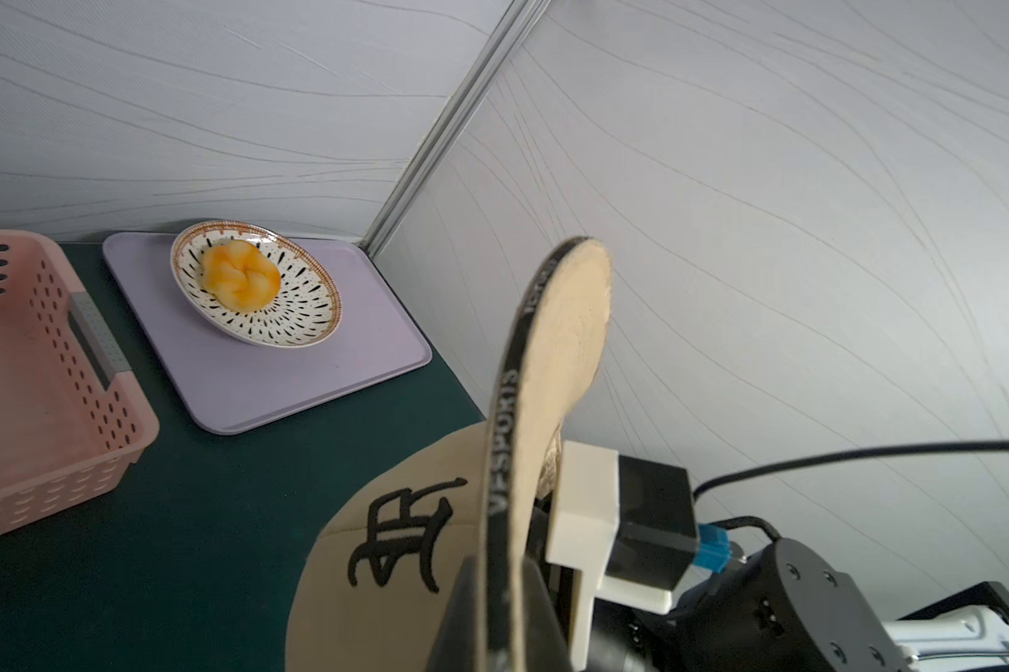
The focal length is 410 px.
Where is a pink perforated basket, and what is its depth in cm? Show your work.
Position in the image: (12, 374)
Endpoints: (38, 235), (38, 520)
Size in pixels = 520 - 235 = 285 px
Actual size ≈ 21.7 cm
Distance from the camera = focal length * actual size / size in pixels = 410 * 21.7 / 285 = 31.2 cm
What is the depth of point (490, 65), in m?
0.671
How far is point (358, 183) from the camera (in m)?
0.713
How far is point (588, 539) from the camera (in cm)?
14.4
